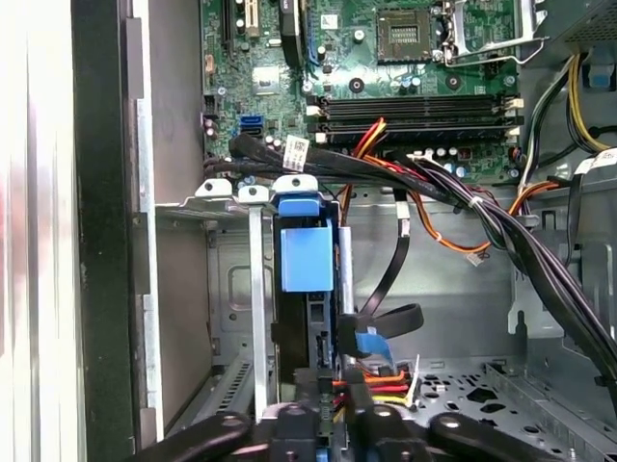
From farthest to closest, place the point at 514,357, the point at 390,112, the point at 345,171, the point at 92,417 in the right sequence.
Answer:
the point at 514,357 > the point at 390,112 > the point at 345,171 > the point at 92,417

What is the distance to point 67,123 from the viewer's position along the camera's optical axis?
317 millimetres

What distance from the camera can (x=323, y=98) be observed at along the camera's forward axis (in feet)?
0.922

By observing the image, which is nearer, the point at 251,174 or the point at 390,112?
the point at 251,174

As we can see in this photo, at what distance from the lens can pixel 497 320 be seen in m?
0.312

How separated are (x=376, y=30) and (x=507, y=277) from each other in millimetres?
224

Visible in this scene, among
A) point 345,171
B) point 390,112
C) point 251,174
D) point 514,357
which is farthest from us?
point 514,357

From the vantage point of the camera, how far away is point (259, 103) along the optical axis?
11.70 inches

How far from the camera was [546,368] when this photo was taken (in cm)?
27.6

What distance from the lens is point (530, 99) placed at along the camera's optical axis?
0.301 m

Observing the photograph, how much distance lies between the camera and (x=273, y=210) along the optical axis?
164mm

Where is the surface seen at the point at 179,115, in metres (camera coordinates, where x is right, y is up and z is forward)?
(-0.083, 0.078, 0.249)

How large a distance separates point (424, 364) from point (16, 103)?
40.3 centimetres

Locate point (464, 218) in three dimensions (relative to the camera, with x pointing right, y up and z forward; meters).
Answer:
(0.127, 0.014, 0.309)

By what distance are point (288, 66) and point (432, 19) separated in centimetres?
11.7

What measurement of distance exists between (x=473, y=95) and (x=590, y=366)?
200 millimetres

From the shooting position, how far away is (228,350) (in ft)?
1.020

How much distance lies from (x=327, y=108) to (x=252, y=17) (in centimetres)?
8.8

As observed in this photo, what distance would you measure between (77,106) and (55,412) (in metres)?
0.294

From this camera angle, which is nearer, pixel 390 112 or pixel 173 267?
pixel 173 267

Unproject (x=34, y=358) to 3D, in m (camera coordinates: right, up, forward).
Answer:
(-0.230, -0.105, 0.320)

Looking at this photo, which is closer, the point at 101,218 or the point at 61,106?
the point at 101,218

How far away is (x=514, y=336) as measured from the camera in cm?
31.1
